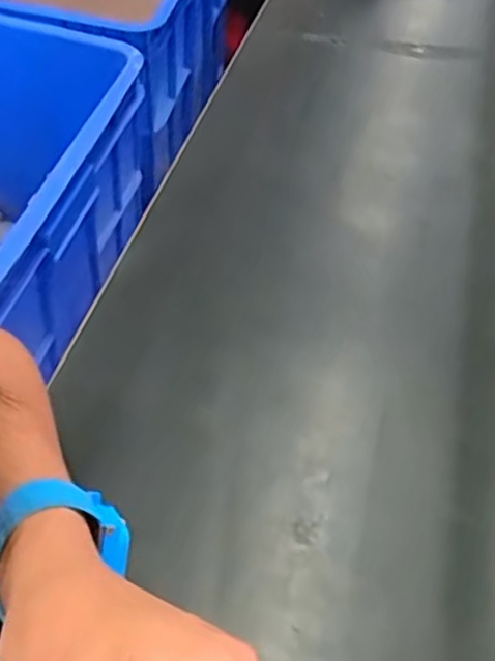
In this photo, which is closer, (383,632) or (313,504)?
(383,632)

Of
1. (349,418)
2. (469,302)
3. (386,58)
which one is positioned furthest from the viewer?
(386,58)

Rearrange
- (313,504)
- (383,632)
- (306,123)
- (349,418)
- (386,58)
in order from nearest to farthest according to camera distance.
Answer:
(383,632) → (313,504) → (349,418) → (306,123) → (386,58)

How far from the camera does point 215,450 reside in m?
0.420

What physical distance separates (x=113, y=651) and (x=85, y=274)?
63.9 centimetres

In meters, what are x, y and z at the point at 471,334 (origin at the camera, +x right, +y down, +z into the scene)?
(0.159, 0.003, 0.486)

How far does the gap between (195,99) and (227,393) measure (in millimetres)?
797

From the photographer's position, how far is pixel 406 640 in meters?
0.358

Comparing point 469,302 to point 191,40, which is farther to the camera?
point 191,40

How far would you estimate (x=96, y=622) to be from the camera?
21.1cm

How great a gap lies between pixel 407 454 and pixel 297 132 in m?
0.333

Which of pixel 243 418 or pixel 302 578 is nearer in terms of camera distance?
pixel 302 578

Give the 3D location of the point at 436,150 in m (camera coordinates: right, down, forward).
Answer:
(0.171, -0.163, 0.614)

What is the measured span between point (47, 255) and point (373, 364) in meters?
0.341

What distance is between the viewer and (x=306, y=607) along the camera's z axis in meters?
0.371

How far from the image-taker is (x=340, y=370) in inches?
18.61

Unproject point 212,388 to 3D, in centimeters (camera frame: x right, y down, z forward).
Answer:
(-2.2, 3.7, 45.8)

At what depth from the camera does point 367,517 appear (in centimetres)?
39.7

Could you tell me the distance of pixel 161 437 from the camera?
1.379 feet

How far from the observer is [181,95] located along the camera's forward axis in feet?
3.480

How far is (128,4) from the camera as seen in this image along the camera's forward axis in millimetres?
1272

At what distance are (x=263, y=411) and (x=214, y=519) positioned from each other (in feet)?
0.250

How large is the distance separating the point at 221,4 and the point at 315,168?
2.289 feet
